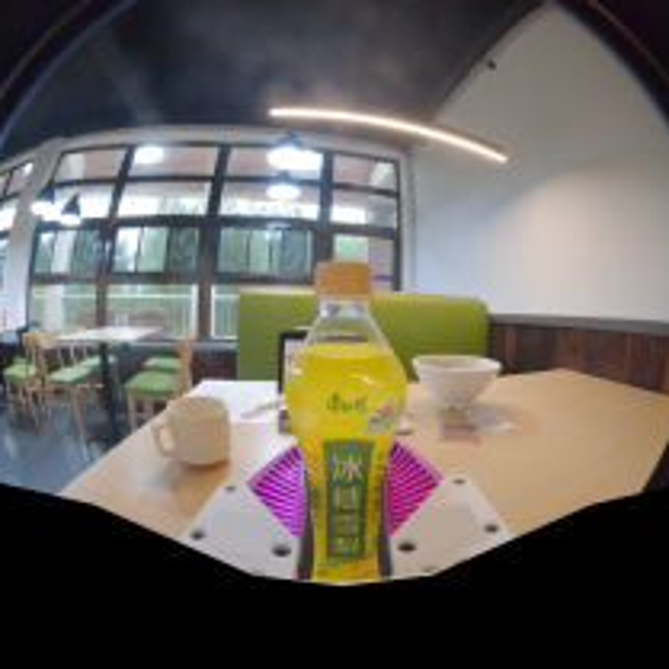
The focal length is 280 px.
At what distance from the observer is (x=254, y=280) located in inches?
117.23

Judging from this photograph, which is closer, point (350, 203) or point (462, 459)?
point (462, 459)

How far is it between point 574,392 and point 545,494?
0.592 m

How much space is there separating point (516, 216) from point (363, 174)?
7.589 ft

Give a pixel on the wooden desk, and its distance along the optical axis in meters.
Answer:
[561,440], 0.323 meters

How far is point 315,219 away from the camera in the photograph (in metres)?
3.063

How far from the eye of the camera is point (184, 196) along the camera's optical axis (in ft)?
8.563

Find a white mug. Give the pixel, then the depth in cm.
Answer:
[200,427], 28.4 cm

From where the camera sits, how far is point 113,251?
2.428 meters

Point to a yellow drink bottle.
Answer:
(344, 424)

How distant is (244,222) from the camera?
9.386ft

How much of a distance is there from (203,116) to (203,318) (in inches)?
97.77

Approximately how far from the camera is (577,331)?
0.811 meters

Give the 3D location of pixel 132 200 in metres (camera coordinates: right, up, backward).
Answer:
(-2.473, 1.613, -2.394)

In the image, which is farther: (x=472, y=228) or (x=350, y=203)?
(x=350, y=203)

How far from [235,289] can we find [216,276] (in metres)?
0.268

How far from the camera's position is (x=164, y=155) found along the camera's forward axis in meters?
2.406

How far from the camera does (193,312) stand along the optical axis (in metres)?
2.846

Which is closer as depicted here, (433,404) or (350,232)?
(433,404)

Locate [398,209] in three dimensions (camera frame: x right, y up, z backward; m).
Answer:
(0.802, 1.585, -3.238)
